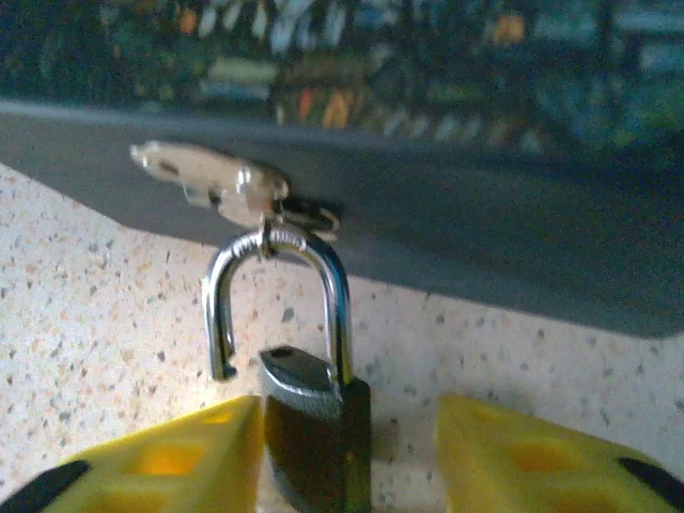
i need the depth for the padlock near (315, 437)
approx. 8.2 cm
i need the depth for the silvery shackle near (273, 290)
approx. 11.8 cm
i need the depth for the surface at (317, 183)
approx. 6.1 cm
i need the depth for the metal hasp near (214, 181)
approx. 6.5 cm
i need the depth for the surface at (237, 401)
approx. 8.6 cm
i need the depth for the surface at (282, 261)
approx. 12.0 cm
